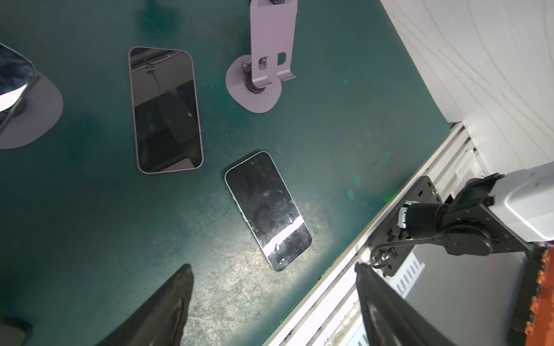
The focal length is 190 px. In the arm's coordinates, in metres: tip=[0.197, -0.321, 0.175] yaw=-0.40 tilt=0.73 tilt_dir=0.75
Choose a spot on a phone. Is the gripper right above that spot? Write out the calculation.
Phone: pixel (254, 182)
Going straight down, the gripper lands at: (226, 233)
Offset right in the image ≈ 0.035 m
Offset up in the image ≈ 0.064 m
Image right, in the arm's axes = (cos(yaw), sin(yaw)) = (cos(-0.40), sin(-0.40)) = (0.921, -0.389)
Image up, in the arm's axes = (-sin(yaw), cos(yaw)) = (0.389, 0.921)
Move = offset right × image right + offset up × image up = 0.035 × (0.921, -0.389) + 0.064 × (0.389, 0.921) = (0.057, 0.045) m
Goal = tip + move = (0.197, -0.321) + (0.057, 0.045) = (0.254, -0.276) m
Length of the move = √(0.057² + 0.045²) = 0.073 m
Lined up (within 0.02 m)? 0.073 ≥ 0.02, so no
